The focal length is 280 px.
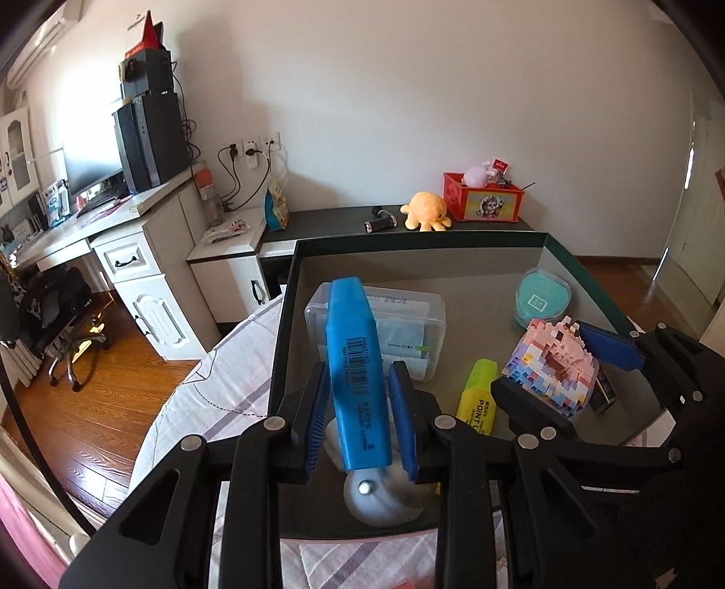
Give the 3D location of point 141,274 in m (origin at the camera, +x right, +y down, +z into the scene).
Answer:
(-0.749, -0.082, 0.764)

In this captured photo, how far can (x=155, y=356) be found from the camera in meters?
1.098

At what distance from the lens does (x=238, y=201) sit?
1.151 metres

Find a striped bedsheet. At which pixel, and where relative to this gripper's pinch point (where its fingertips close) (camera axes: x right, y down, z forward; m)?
[217,389], offset (-0.110, 0.038, 0.064)

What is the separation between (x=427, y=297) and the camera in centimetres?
18.3

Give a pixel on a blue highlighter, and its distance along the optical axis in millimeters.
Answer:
(355, 371), 111 millimeters

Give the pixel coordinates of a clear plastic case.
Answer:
[389,326]

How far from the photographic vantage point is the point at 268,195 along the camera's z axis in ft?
3.241

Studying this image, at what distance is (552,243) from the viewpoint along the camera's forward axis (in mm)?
252

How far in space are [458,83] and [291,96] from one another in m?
0.721

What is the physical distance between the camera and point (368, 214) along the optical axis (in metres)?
1.158

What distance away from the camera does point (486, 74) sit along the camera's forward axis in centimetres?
85.0

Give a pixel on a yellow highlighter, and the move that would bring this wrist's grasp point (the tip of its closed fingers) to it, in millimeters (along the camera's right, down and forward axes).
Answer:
(478, 398), offset (74, 26, 18)

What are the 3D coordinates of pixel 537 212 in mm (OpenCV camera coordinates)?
(1046, -492, 1306)

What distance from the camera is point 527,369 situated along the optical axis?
0.113 meters

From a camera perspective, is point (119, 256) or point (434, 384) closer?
point (434, 384)

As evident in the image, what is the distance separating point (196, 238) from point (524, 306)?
114.8 centimetres

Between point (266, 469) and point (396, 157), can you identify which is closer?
point (266, 469)

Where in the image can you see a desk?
(91, 226)

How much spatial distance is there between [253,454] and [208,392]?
0.163 meters

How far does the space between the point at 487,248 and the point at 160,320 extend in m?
1.122

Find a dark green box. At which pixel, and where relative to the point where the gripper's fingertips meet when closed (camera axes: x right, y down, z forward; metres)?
(408, 240), offset (0.051, -0.090, 0.131)

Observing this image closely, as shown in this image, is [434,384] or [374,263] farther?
[374,263]
